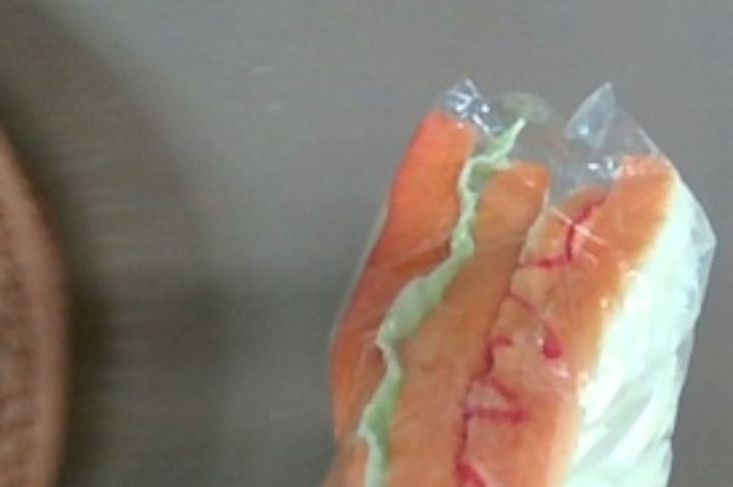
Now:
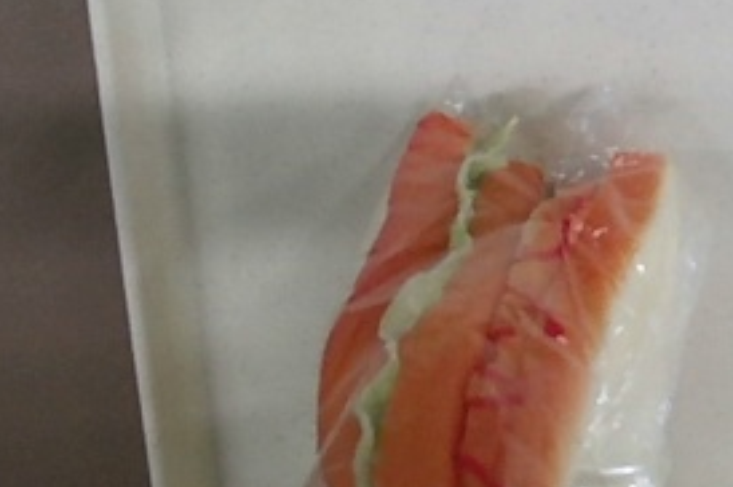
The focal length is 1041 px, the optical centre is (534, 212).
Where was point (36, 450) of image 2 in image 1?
hidden
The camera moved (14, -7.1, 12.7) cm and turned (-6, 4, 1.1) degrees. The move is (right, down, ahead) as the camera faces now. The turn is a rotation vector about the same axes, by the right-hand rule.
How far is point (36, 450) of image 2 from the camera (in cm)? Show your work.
Match in image 1: hidden, so can't triangulate
Depth ~ 24.0 cm
